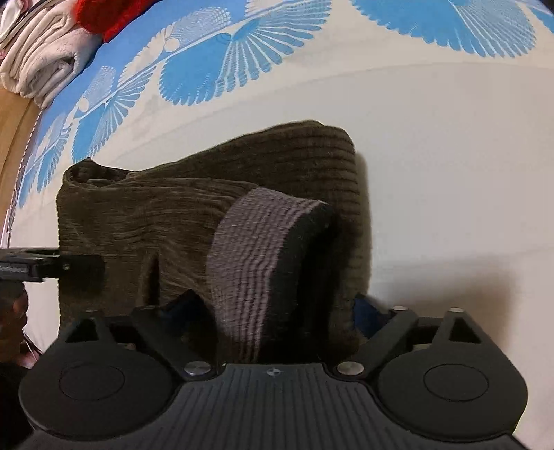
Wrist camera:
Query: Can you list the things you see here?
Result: A crumpled dark brown cloth, a white sheet with blue fan patterns, some pale and red fabric in the corner, and black gripper parts.
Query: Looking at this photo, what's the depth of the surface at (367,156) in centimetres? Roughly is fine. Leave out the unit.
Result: 19
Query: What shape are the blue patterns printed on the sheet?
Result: They are shaped like open fans, with ribs spreading outward.
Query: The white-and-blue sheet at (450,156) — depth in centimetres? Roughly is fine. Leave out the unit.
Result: 16
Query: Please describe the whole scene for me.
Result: A dark brown piece of cloth lies bunched and folded on a white sheet decorated with blue fan-like shapes. A black two-fingered gripper reaches in from the bottom, and another dark gripper or tool is at the left edge. Some pale and red fabric sits in the top left corner.
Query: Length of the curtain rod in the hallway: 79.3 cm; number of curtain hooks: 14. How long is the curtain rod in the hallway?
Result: 79.3 cm
